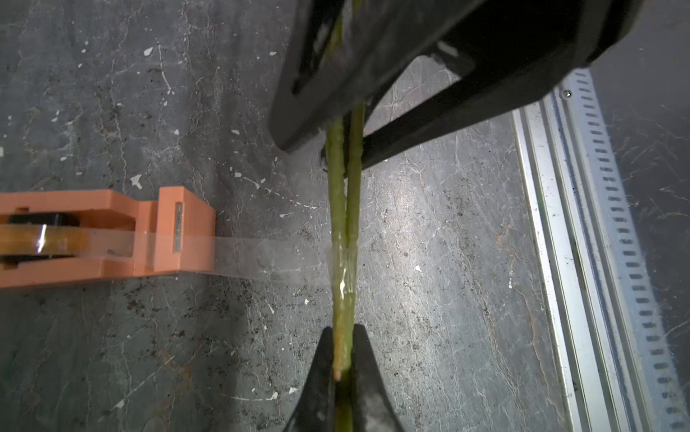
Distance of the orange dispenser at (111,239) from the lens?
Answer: 0.138 m.
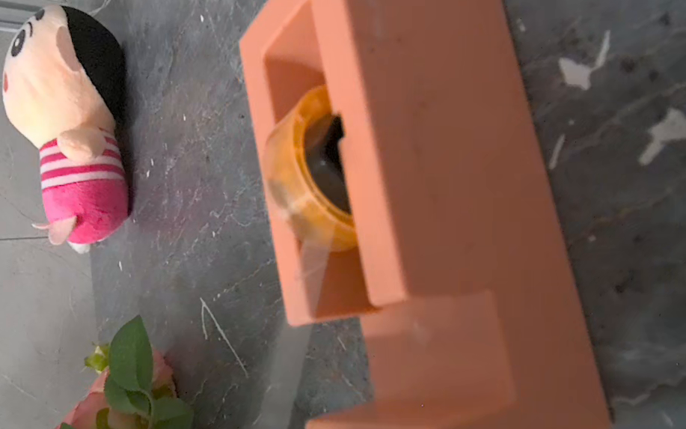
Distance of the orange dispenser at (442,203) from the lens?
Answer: 0.109 m.
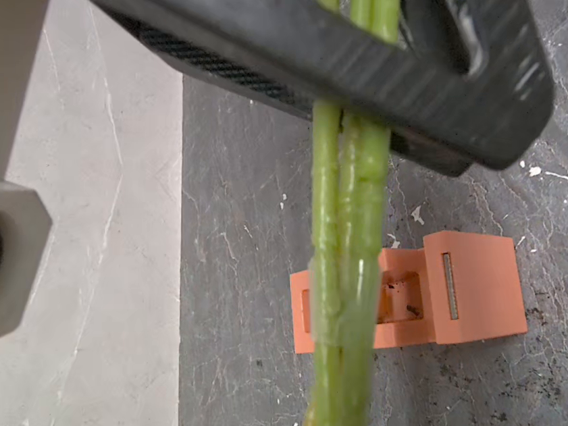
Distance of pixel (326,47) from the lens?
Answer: 0.066 m.
